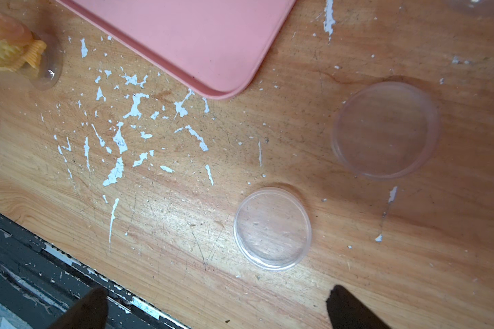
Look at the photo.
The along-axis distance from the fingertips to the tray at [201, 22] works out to 184 mm.
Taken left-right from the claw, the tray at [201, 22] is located 18 mm to the left.
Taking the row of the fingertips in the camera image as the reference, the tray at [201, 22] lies above it.
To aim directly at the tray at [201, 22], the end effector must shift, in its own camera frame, up.
